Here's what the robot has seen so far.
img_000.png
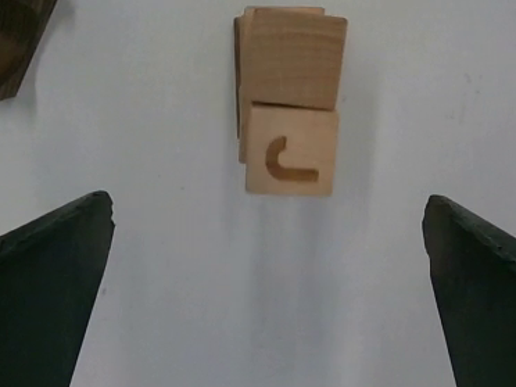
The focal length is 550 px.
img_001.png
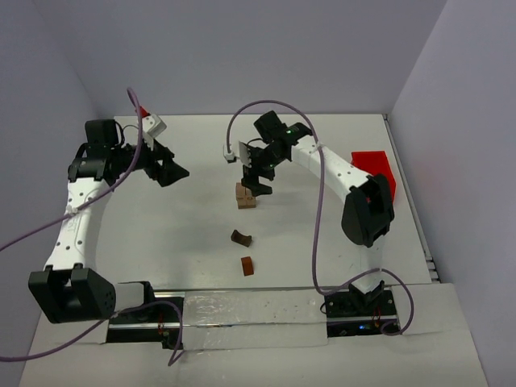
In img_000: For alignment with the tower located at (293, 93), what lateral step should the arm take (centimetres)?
Right 0.7 cm.

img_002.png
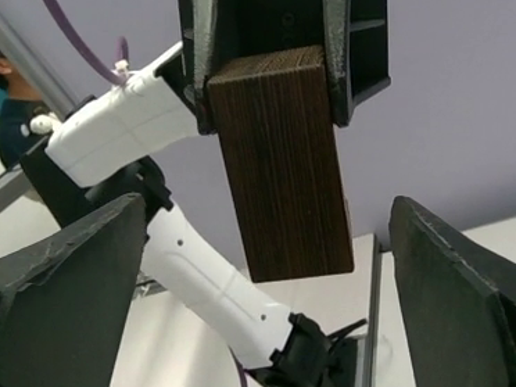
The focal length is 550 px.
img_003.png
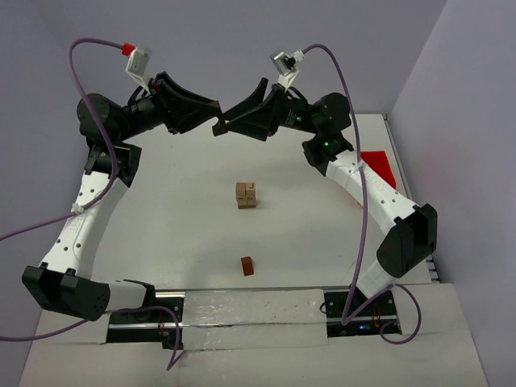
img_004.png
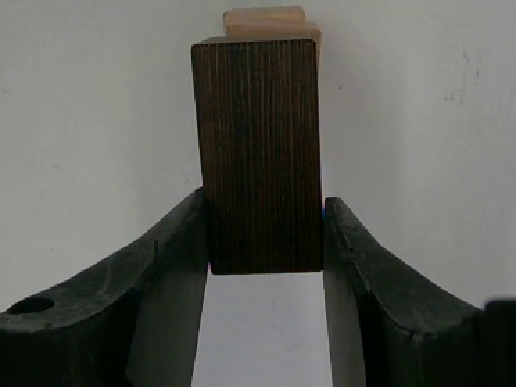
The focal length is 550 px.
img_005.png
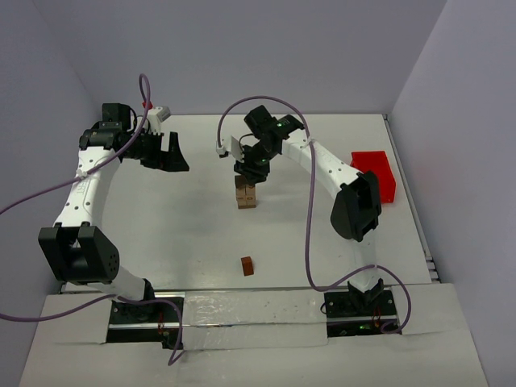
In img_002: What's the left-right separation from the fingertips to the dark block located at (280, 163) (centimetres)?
Right 0.4 cm.

